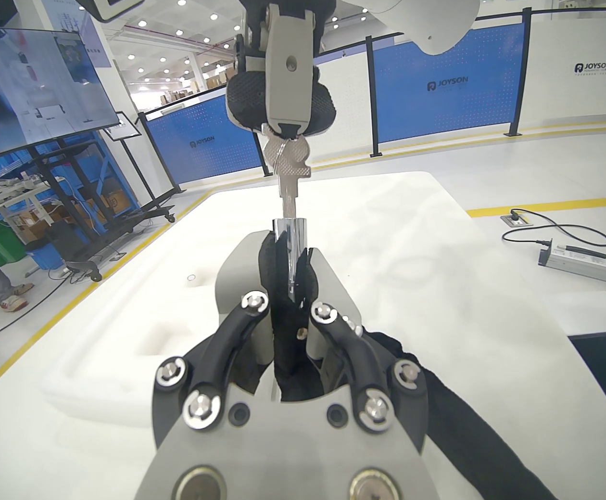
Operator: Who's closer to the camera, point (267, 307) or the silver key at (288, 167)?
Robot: Point (267, 307).
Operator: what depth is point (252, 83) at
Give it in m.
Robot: 0.114 metres.
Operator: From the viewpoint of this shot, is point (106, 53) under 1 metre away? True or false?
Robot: False.
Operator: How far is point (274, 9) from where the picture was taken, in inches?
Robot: 3.7 inches.
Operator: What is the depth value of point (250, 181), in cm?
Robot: 316.9 centimetres.
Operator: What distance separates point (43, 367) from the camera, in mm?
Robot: 230 millimetres.
